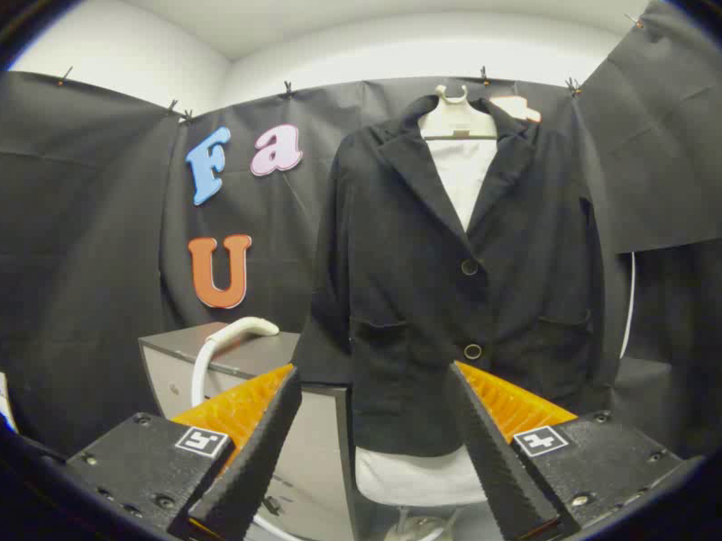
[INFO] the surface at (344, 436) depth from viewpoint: 385 millimetres
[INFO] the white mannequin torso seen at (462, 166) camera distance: 380 millimetres
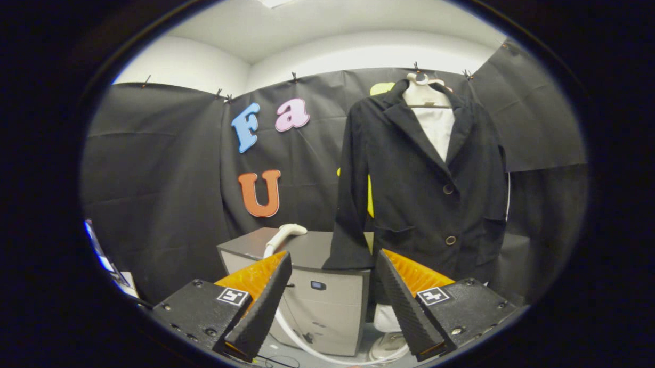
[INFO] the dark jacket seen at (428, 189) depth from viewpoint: 295 millimetres
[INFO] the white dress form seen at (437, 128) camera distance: 313 millimetres
